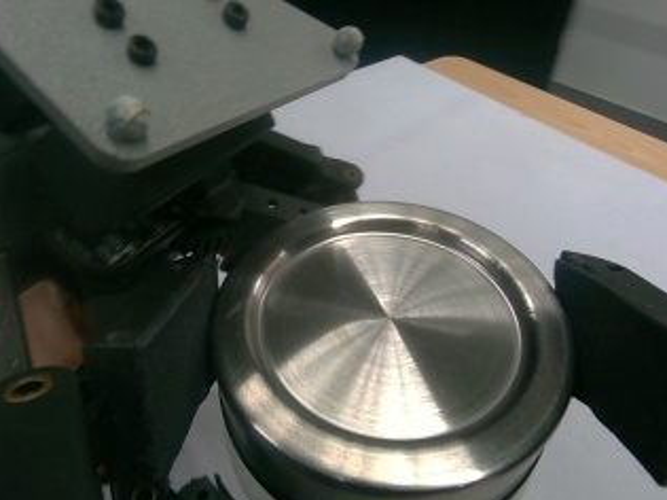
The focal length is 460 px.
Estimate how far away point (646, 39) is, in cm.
171.0
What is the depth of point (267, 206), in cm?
13.7
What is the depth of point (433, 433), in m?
0.074
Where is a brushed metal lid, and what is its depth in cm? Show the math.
Location: (392, 342)
Opposite edges: (214, 354), (568, 354)
Size in the image = 568 - 214 = 354 px
True size ≈ 6.3 cm
Depth = focal length · true size / size in the image = 460 · 6.3 / 354 = 8.2 cm
